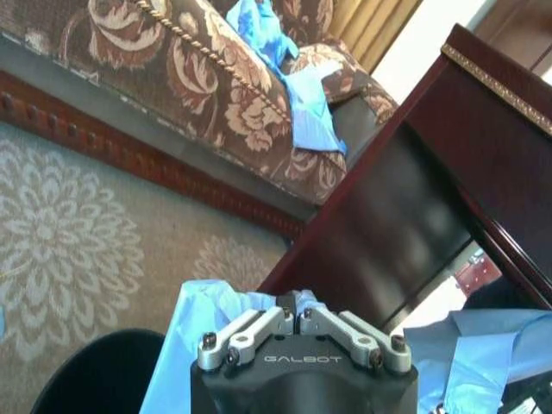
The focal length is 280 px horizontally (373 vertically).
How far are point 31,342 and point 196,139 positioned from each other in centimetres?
46.5

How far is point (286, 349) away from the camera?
136 mm

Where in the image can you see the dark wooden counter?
(405, 224)

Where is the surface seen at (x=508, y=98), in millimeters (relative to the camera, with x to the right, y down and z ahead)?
(414, -153, 503)

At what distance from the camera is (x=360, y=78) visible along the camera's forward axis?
1.331 metres

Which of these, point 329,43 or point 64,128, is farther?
point 329,43

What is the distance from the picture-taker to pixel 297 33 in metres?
1.459

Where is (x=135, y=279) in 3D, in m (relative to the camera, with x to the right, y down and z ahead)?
(-0.375, 0.134, 0.734)

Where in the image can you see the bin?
(94,376)

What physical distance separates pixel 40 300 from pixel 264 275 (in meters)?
0.734

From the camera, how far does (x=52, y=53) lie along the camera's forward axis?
0.528m

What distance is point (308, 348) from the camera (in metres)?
0.136

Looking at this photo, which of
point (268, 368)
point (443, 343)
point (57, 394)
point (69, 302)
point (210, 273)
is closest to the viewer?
point (268, 368)

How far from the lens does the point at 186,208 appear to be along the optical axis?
3.387 feet

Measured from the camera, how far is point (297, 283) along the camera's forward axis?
76.1cm

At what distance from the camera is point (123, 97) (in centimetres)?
62.6

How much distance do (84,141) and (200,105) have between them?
301 mm

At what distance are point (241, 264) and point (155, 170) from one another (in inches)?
16.37
